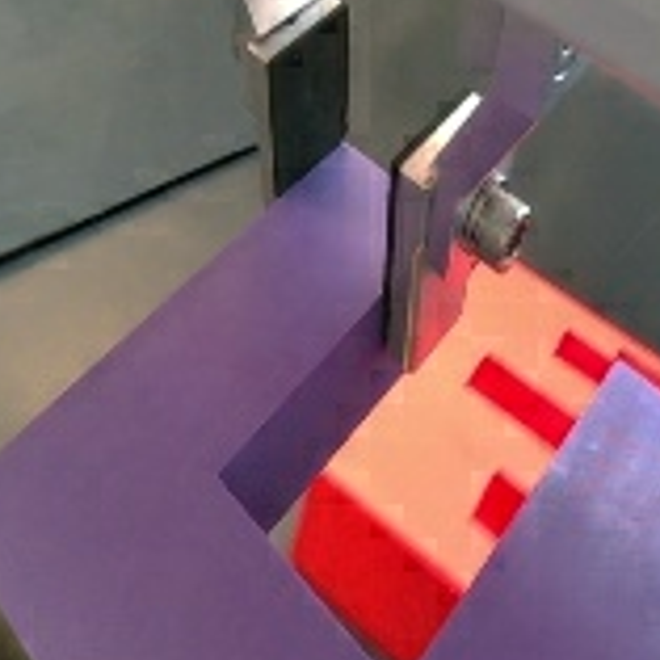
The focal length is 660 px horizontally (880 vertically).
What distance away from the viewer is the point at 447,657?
0.135 metres

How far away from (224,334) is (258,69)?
56mm

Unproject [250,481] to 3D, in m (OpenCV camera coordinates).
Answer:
(-0.021, 0.030, 0.169)

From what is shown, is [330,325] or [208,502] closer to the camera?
[208,502]

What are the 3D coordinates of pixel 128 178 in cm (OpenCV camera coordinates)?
(-14.0, -7.8, 46.1)

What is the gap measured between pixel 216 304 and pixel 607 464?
0.353 feet

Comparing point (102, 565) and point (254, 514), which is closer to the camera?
point (102, 565)

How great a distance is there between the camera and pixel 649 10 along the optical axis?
8.9 cm

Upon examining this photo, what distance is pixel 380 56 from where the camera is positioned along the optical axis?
54.8 centimetres

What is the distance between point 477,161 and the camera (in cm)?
16.6

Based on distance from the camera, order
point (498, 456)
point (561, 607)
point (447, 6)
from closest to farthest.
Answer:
point (561, 607), point (498, 456), point (447, 6)

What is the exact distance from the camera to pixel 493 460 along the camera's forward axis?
0.305 metres

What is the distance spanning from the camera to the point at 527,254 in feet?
1.703

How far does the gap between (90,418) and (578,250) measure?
1.380 feet

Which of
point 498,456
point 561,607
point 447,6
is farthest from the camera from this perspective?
point 447,6

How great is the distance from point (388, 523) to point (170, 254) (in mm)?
241

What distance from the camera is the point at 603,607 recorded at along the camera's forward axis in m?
0.140

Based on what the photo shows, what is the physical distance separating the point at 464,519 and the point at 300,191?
0.428ft

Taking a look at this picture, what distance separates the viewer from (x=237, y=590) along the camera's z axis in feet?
0.468

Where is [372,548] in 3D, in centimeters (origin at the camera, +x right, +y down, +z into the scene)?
(1.7, 6.8, 26.8)

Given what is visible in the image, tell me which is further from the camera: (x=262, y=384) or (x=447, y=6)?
(x=447, y=6)

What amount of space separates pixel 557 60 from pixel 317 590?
0.202m

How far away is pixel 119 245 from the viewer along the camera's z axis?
430 millimetres
